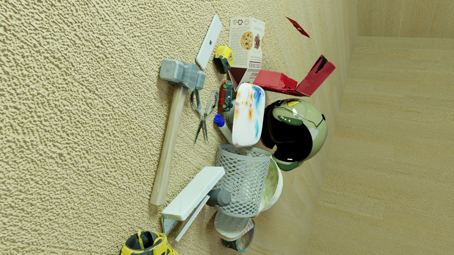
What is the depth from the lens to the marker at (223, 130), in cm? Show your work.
Edges: (215, 116), (232, 142)
Actual span across the view ≈ 9.6 cm
Span in pixels = √((232 − 215)² + (142 − 116)²) = 31 px
Focal length ≈ 330 px
Depth = focal length × actual span ÷ span in pixels = 330 × 9.6 ÷ 31 = 102.2 cm
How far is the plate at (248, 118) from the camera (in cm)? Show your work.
Edges: (251, 83), (245, 146)
Actual span across the view ≈ 18.8 cm
Span in pixels = √((251 − 245)² + (146 − 83)²) = 63 px
Depth = focal length × actual span ÷ span in pixels = 330 × 18.8 ÷ 63 = 98.5 cm
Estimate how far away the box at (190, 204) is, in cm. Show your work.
Edges: (213, 166), (165, 234)
Actual span across the view ≈ 21.3 cm
Span in pixels = √((213 − 165)² + (234 − 166)²) = 83 px
Depth = focal length × actual span ÷ span in pixels = 330 × 21.3 ÷ 83 = 84.7 cm
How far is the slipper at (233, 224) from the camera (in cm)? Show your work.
Edges: (214, 226), (253, 226)
Actual span across the view ≈ 13.1 cm
Span in pixels = 253 − 214 = 39 px
Depth = focal length × actual span ÷ span in pixels = 330 × 13.1 ÷ 39 = 110.8 cm
